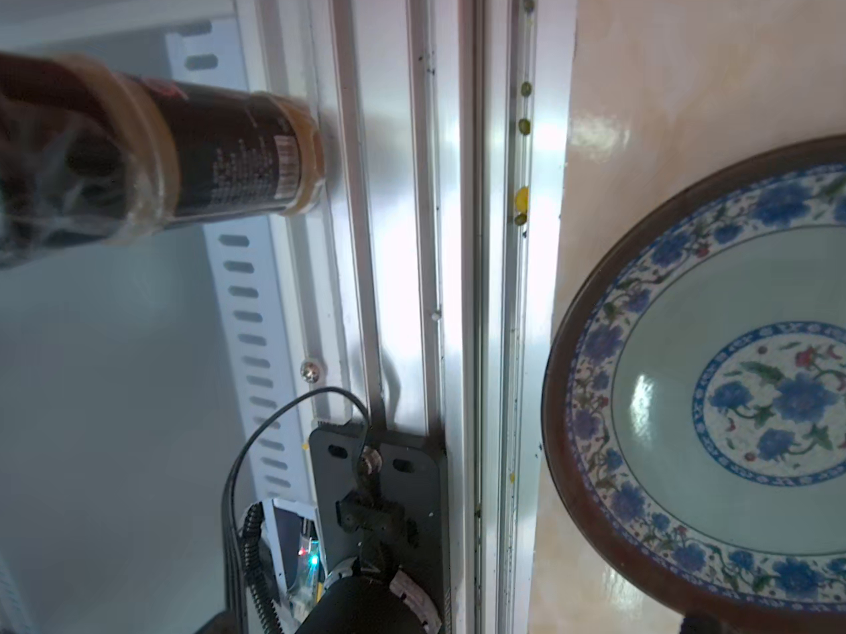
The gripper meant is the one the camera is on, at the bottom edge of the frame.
[request] Operator question: is the blue-patterned plate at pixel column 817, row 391 to the gripper's left in this view?
[reply] no
[request] The dark jar is to the right of the end effector, true?
[reply] no
[request] Along the gripper's pointing direction, how far is the fingertip plane from the blue-patterned plate (m)? No need to be exact. Just the number.
[reply] 0.06
